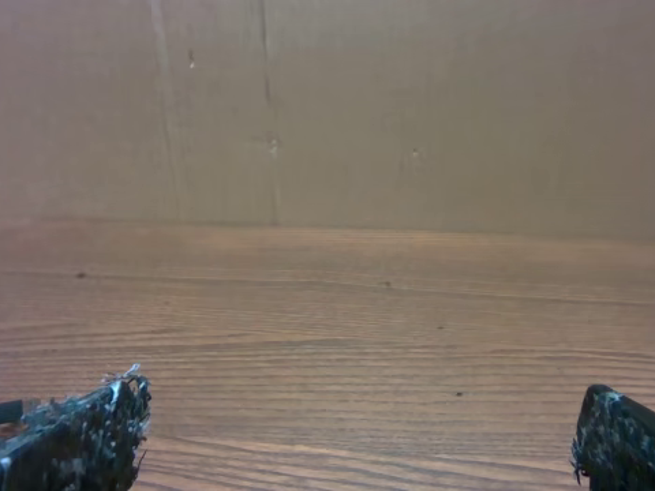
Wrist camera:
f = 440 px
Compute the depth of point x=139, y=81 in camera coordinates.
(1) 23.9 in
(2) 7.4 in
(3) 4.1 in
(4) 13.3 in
(1)
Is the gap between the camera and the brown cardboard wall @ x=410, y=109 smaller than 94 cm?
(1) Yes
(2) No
(1)
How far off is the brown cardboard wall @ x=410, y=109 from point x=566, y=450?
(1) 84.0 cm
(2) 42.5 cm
(2)
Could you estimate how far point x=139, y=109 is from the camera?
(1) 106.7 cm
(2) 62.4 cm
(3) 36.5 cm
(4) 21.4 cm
(2)
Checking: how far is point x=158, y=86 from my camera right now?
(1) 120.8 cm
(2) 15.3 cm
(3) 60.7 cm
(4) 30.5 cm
(3)
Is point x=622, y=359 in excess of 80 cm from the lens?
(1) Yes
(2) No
(2)
